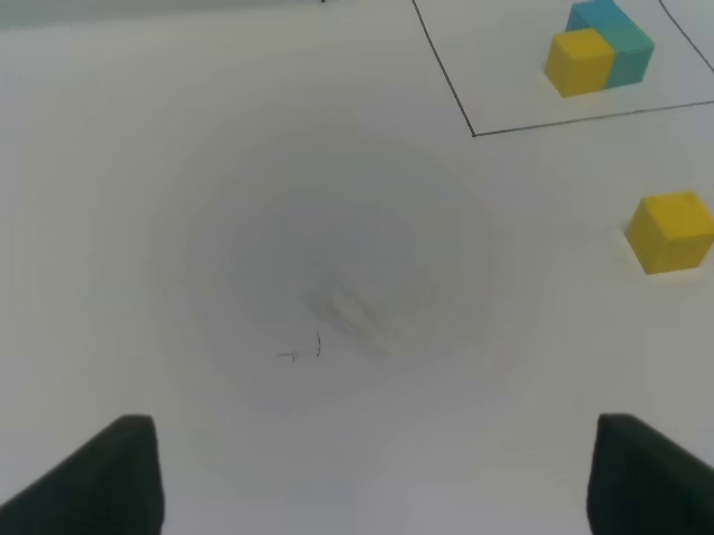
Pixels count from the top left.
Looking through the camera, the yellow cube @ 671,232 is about 453 mm away.
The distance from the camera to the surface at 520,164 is 549 mm.
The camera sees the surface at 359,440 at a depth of 399 mm.
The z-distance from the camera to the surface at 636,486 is 105 mm.
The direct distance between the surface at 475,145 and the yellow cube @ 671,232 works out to 175 mm.
